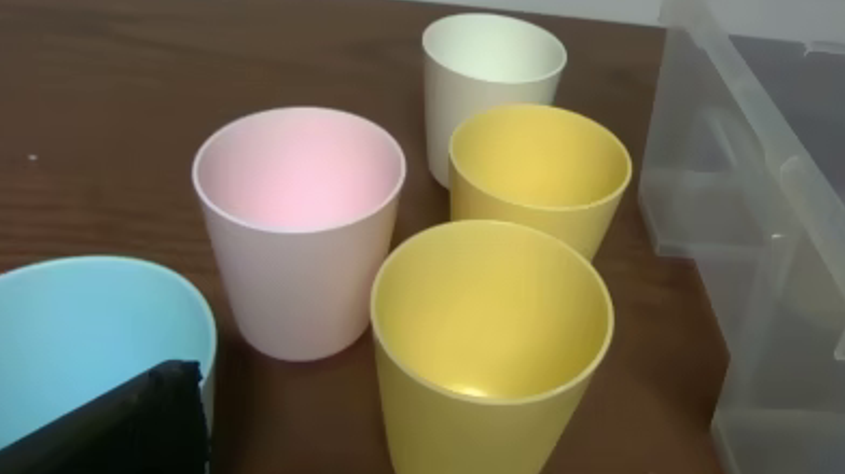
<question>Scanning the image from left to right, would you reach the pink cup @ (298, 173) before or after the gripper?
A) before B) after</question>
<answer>A) before</answer>
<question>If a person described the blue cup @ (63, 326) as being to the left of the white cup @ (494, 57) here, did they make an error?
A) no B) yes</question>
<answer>A) no</answer>
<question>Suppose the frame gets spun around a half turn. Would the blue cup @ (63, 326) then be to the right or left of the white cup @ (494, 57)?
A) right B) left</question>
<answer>A) right</answer>
